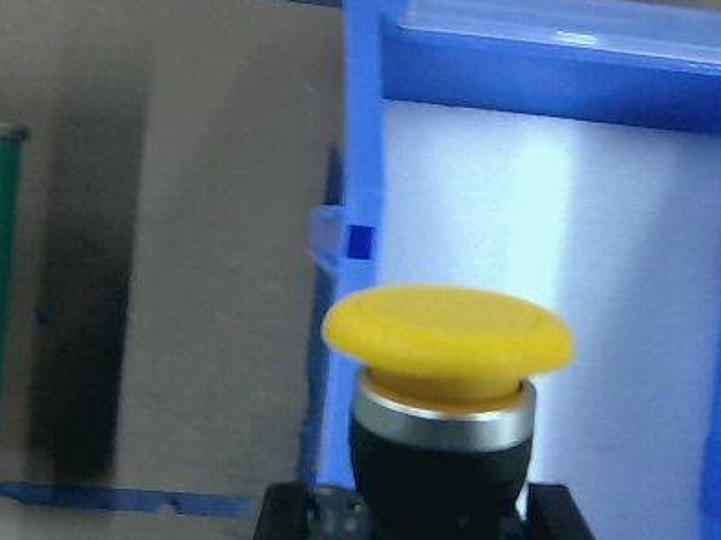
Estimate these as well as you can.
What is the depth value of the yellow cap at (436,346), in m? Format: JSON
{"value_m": 0.136}

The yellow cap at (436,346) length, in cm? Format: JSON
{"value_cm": 4.0}

